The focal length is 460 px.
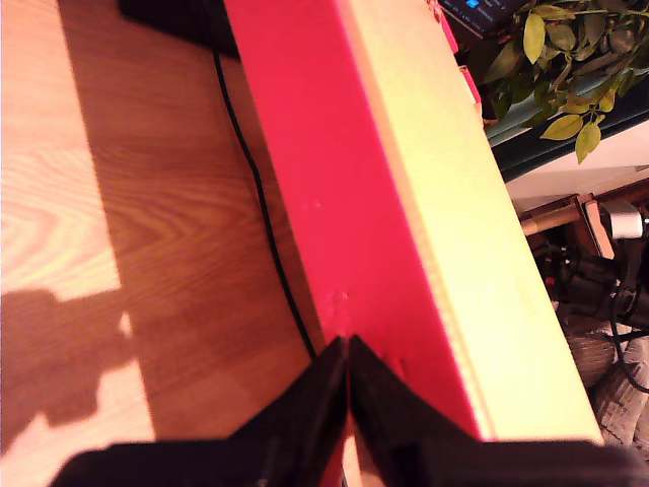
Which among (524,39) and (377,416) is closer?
(377,416)

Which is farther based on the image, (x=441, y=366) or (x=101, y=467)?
(x=441, y=366)

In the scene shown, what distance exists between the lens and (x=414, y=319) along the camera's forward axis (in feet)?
0.401

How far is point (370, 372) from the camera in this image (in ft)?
0.346

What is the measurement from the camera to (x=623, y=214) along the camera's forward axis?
44.1cm

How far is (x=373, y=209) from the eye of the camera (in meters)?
0.129

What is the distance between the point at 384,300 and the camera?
12.7cm

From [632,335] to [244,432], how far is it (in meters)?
0.489

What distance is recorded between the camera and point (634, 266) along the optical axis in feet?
1.434

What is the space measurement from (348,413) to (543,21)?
1.975 feet

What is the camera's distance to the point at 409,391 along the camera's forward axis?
9.7 cm

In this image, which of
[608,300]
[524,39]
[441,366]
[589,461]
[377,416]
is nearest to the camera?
[589,461]

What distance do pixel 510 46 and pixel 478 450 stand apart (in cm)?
62.2

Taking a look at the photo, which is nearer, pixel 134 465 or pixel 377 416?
pixel 134 465

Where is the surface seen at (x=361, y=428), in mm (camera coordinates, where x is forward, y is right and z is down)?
(105, 6, 40)

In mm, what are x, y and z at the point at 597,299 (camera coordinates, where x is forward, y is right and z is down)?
(458, 260, 47)

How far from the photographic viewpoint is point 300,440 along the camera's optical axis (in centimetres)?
7.8

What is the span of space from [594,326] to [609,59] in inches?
15.57

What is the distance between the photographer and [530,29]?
55.7cm

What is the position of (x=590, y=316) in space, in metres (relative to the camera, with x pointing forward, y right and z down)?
(0.463, 0.255, 0.063)

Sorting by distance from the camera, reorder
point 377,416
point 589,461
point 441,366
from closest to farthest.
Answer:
point 589,461
point 377,416
point 441,366

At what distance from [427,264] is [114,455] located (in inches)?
3.31
